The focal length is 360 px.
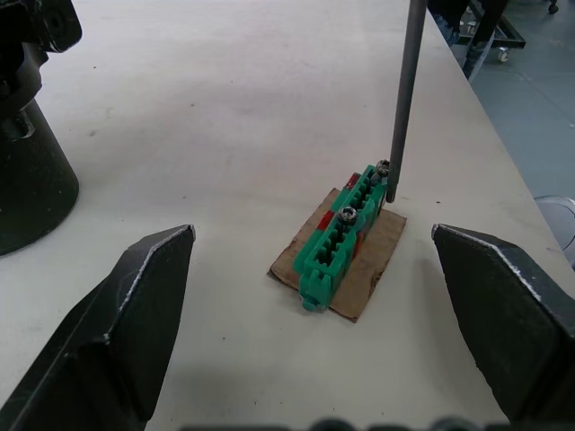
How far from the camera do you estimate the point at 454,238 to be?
0.089 meters

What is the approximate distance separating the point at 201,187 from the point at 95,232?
3.6 centimetres

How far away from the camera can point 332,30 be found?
8.71 inches

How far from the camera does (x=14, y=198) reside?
0.098 metres

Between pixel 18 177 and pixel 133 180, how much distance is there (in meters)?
0.035

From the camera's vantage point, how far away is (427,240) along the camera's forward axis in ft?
0.359

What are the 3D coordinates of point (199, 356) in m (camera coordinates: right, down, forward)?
(-0.021, 0.034, 0.084)

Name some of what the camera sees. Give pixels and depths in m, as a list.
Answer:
- small green block (339, 239): 0.091 m

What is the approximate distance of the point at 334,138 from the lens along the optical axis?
0.470ft

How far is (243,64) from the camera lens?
18.7cm

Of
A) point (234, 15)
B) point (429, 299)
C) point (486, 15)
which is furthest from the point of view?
point (486, 15)

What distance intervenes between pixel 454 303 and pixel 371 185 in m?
0.039

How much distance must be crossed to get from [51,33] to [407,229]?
4.28 inches

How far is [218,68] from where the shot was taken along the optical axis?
7.20 inches

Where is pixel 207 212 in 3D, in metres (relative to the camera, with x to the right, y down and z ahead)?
(-0.026, -0.001, 0.115)

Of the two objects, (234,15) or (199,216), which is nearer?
(199,216)

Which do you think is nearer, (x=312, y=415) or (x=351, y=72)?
(x=312, y=415)

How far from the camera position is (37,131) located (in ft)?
0.328
